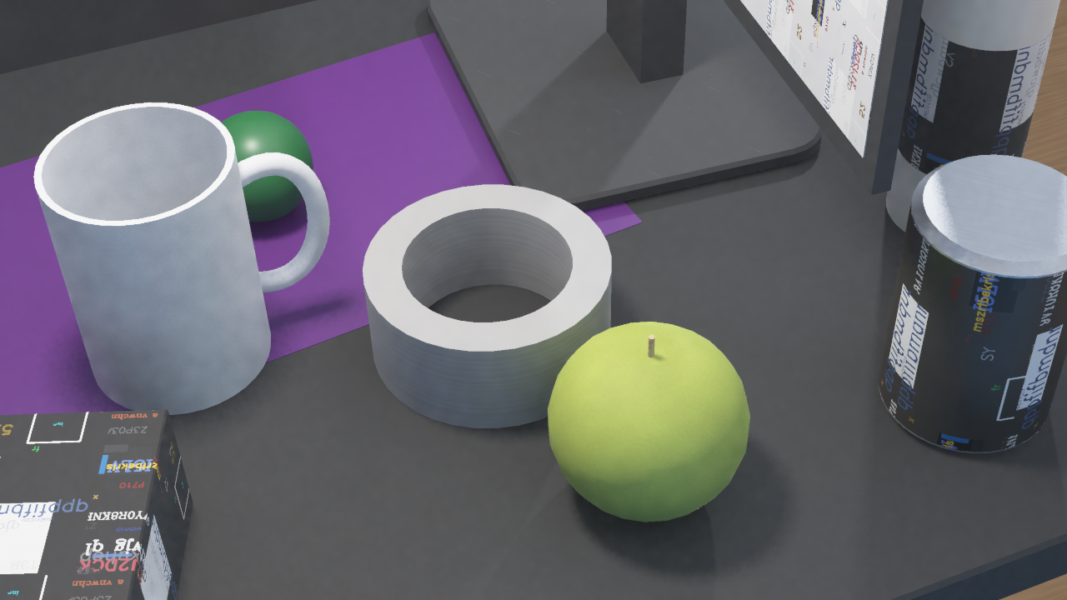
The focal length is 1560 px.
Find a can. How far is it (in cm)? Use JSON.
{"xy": [979, 305], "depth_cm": 60.8}
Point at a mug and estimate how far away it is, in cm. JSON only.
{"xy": [172, 268], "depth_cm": 64.0}
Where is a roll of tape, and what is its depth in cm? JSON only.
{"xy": [471, 255], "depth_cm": 73.9}
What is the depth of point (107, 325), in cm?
66.2
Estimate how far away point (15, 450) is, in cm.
60.3
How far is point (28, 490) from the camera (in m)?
0.588
